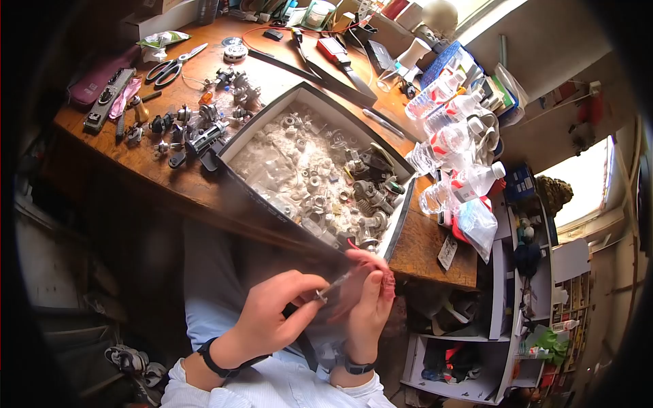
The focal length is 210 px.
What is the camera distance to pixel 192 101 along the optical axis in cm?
31.2

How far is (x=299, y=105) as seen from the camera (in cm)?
40.3

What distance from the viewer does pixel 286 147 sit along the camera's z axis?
37.0 cm

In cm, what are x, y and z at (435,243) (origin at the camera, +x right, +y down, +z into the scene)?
(25.5, 10.0, 48.2)

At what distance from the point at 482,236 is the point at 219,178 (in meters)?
0.66

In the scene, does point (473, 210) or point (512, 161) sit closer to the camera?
point (473, 210)

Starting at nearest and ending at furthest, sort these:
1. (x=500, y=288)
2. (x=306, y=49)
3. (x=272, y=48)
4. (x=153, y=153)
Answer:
(x=153, y=153) → (x=272, y=48) → (x=306, y=49) → (x=500, y=288)

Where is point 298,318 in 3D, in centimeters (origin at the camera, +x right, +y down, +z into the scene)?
(-4.0, 12.4, 20.1)

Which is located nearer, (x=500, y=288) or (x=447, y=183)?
(x=447, y=183)

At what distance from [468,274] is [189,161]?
0.76m

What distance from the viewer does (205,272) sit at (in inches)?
16.93

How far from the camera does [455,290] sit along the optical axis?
1.15m

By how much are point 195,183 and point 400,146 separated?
0.48m

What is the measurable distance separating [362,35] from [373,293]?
2.576 ft

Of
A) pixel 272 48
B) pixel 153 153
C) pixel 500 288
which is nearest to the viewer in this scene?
pixel 153 153

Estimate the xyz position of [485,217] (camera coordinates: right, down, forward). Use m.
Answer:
(0.450, 0.040, 0.512)

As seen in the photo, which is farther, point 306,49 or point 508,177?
point 508,177

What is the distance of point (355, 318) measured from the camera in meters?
0.22

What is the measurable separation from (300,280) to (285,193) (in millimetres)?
172

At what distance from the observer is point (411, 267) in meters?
0.42

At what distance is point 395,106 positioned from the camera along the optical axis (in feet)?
1.93

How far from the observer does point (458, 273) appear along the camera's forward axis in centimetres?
50.2

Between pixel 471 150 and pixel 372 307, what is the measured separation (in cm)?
65.5
